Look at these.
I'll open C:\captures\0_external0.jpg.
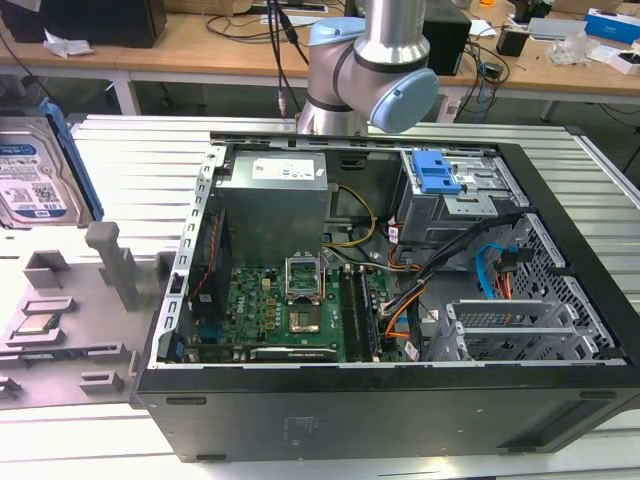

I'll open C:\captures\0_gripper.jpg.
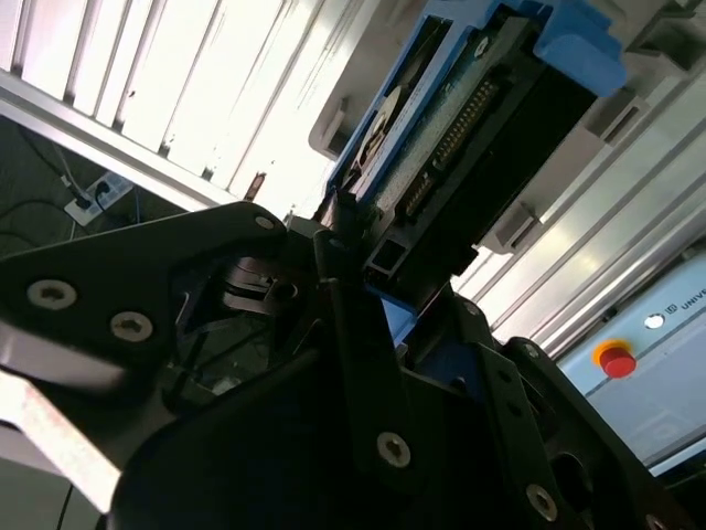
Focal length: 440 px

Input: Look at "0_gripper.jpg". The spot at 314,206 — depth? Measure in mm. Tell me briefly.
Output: I'd estimate 394 millimeters.
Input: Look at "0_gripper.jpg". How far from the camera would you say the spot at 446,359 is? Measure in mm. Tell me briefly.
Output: I'd estimate 111 millimeters.
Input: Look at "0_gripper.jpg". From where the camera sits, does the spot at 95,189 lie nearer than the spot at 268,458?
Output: Nope
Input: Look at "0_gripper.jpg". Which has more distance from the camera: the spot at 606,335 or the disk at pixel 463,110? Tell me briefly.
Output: The spot at 606,335 sits farther back.
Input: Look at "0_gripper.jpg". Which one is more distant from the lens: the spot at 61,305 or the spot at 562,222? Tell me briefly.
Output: Looks like the spot at 562,222.
